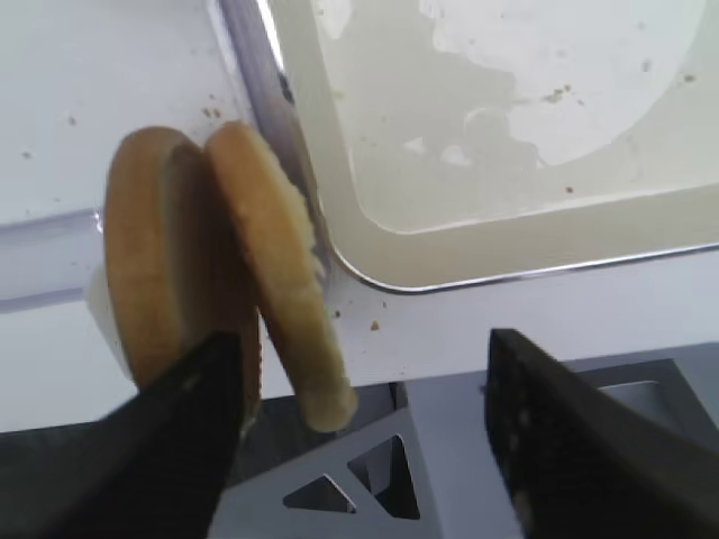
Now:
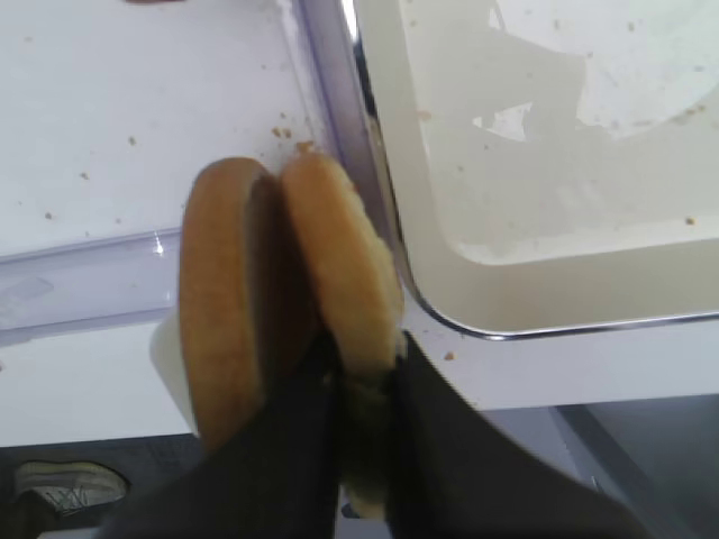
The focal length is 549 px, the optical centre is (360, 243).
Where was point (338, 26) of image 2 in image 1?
[256, 17]
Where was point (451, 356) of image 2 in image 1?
[376, 326]
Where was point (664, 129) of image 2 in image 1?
[540, 107]
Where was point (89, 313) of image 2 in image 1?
[29, 294]
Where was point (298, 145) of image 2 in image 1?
[226, 122]
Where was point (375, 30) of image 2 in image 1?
[290, 17]
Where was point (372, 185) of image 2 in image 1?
[295, 161]
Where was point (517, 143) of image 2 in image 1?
[419, 120]
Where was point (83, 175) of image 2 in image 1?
[25, 154]
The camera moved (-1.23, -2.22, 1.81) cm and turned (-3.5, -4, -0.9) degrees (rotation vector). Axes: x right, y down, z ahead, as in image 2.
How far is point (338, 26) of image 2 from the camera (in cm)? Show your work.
Match in image 1: (256, 17)
Lens distortion: small
Corrected for the turn = (256, 17) rotated by (3.5, 4, 0.9) degrees = (297, -22)
Disparity in y = -22 - 26 = -48 px
Pixels from centre = -22 - 243 = -265 px
Depth = (focal length * move down - pixels from centre * move ahead) / disparity = (549 * (-2.22) - (-265) * 1.81) / (-48) = (-1218.78 - (-479.65)) / (-48) = -739.13 / (-48) = 15.4 cm
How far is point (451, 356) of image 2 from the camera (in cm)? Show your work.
Match in image 1: (376, 326)
Lens distortion: small
Corrected for the turn = (376, 326) rotated by (3.5, 4, 0.9) degrees = (413, 293)
Disparity in y = 293 - 356 = -63 px
Pixels from centre = 293 - 243 = 50 px
Depth = (focal length * move down - pixels from centre * move ahead) / disparity = (549 * (-2.22) - 50 * 1.81) / (-63) = (-1218.78 - 90.5) / (-63) = -1309.28 / (-63) = 20.8 cm
